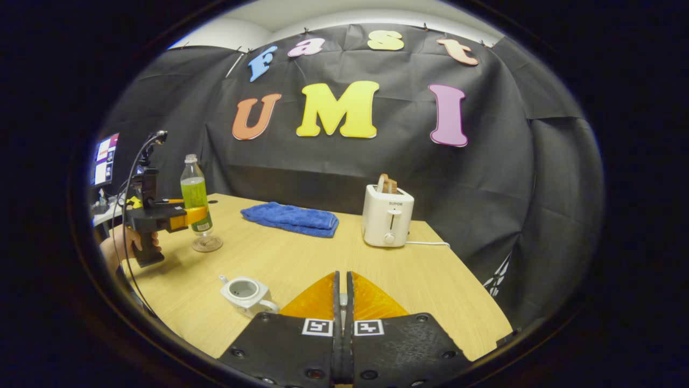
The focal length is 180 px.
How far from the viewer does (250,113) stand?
0.74 metres

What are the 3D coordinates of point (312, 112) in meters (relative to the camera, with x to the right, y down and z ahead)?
(-0.156, -0.443, 0.678)

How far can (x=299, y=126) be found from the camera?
705 millimetres

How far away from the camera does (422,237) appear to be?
1.825ft

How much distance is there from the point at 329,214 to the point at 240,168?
0.59 metres

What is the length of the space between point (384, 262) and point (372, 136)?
1.719ft

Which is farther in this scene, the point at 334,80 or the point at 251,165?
the point at 251,165

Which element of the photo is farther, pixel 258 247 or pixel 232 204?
pixel 232 204

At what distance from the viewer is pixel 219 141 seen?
30.78 inches

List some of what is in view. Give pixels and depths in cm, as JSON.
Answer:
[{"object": "small white ceramic teapot", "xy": [245, 293], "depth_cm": 19.0}, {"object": "light wooden bench", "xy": [301, 258], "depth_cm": 38.7}]

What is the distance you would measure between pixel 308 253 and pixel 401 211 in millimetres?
278

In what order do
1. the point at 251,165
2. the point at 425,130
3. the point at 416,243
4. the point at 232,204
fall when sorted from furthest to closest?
1. the point at 251,165
2. the point at 232,204
3. the point at 425,130
4. the point at 416,243

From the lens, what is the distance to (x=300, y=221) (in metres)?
0.56

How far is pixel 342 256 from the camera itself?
16.70 inches

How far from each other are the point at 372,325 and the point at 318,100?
84.2 cm

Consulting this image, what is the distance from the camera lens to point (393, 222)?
457 mm

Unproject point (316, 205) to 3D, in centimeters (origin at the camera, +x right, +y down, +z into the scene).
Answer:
(-13.7, 3.2, 77.1)

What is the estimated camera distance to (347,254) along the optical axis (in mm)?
435
